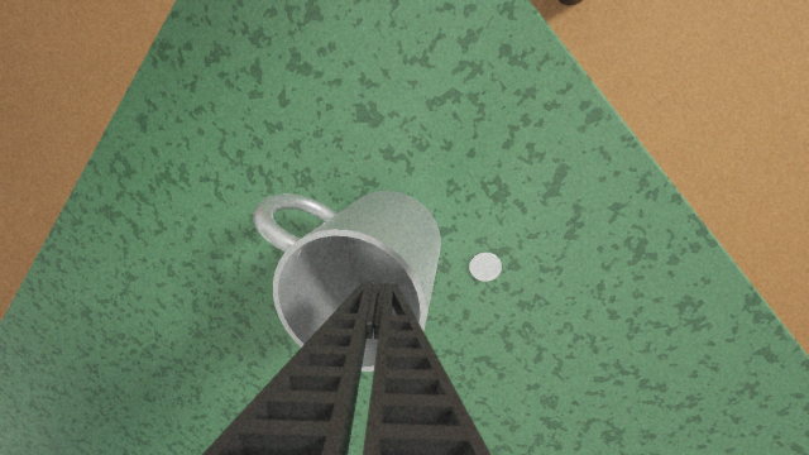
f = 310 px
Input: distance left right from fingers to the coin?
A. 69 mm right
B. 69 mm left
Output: A. 69 mm right
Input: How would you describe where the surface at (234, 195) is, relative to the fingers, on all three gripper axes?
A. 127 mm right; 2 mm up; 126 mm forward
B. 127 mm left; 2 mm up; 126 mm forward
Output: B. 127 mm left; 2 mm up; 126 mm forward
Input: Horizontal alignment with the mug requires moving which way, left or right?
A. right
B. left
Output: B. left
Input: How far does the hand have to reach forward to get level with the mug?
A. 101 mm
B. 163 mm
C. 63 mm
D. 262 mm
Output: A. 101 mm
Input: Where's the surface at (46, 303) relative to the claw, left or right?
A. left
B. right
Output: A. left
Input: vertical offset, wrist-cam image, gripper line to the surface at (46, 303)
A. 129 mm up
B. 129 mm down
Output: B. 129 mm down
